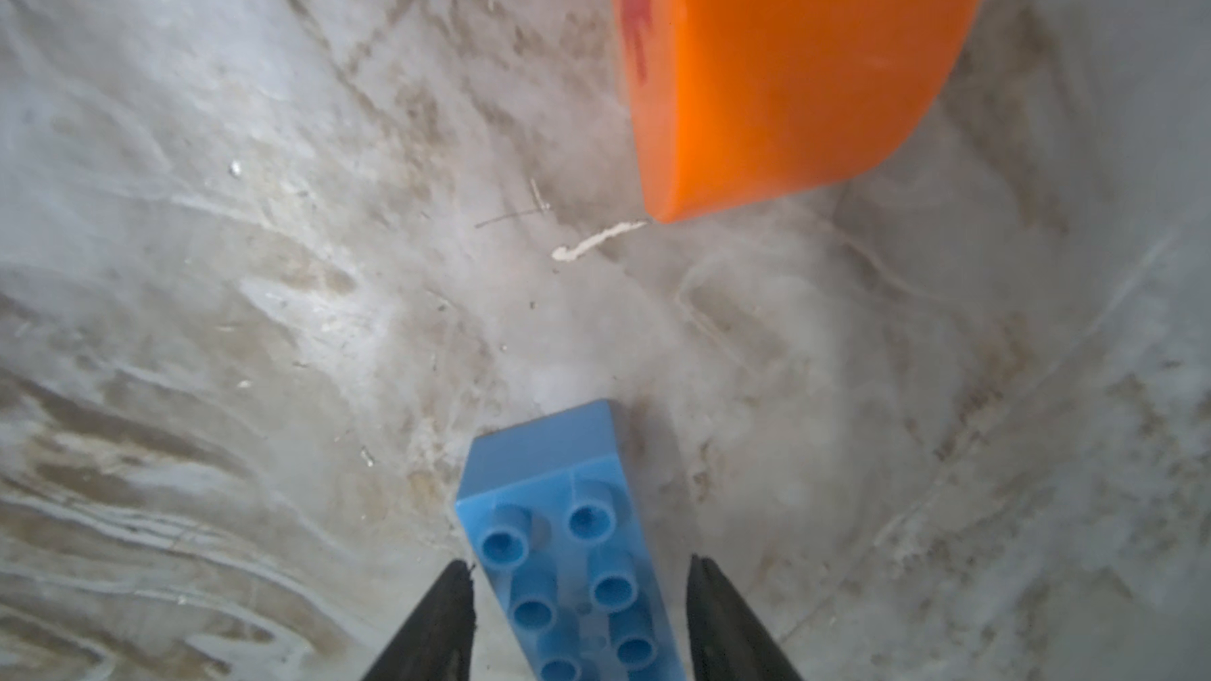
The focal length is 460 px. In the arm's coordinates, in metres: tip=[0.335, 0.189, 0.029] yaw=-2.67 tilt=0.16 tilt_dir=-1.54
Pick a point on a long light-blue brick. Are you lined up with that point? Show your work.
Long light-blue brick: pixel (567, 577)
Going straight down, the gripper lands at: (586, 583)
Offset right in the picture ≈ -0.005 m
Offset up in the picture ≈ 0.006 m
Picture right, in the arm's axes = (cos(yaw), sin(yaw)) = (cos(-2.67), sin(-2.67)) = (-0.891, -0.454)
Picture up, in the arm's axes = (-sin(yaw), cos(yaw)) = (0.454, -0.891)
Move = offset right × picture right + offset up × picture up = -0.005 × (-0.891, -0.454) + 0.006 × (0.454, -0.891) = (0.007, -0.003) m
New position = tip + move = (0.335, 0.189) + (0.007, -0.003) = (0.342, 0.186) m
Distance to move = √(0.007² + (-0.003)²) = 0.008 m
Lined up (within 0.02 m)? 0.008 < 0.02, so yes
